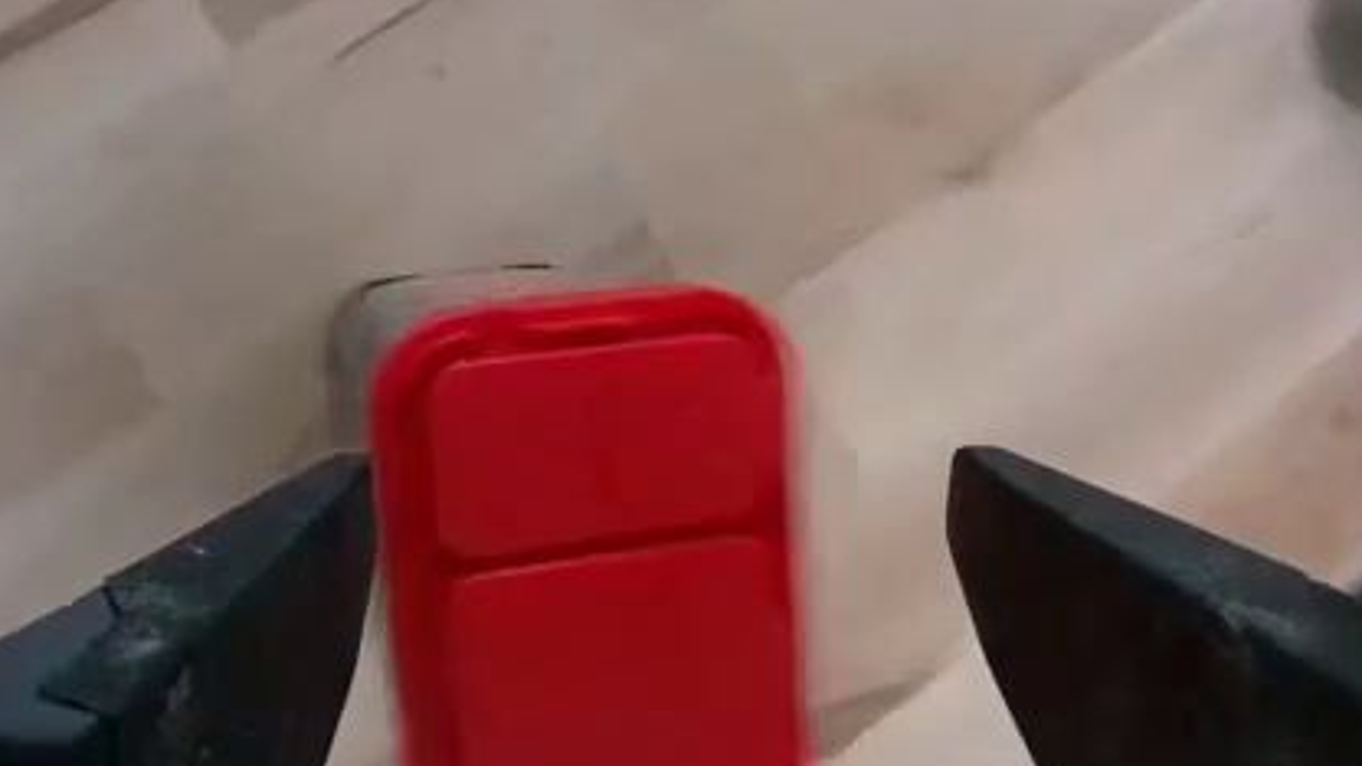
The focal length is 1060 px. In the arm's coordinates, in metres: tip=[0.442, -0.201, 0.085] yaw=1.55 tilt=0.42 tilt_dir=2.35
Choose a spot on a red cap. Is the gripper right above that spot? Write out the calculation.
Red cap: at (597, 567)
Where the gripper would land: (633, 489)
Gap right in the picture ≈ -0.004 m
Gap up in the picture ≈ -0.008 m
Picture right, in the arm's axes = (cos(yaw), sin(yaw)) = (cos(1.55), sin(1.55)) = (0.021, 1.000)
Picture up, in the arm's axes = (-sin(yaw), cos(yaw)) = (-1.000, 0.021)
Move = gap right × picture right + gap up × picture up = -0.004 × (0.021, 1.000) + (-0.008) × (-1.000, 0.021) = (0.008, -0.004) m
Target = tip + move = (0.442, -0.201) + (0.008, -0.004) = (0.450, -0.205) m
Distance to move = √(0.008² + (-0.004)²) = 0.009 m
Lined up (within 0.02 m)? 0.009 < 0.02, so yes
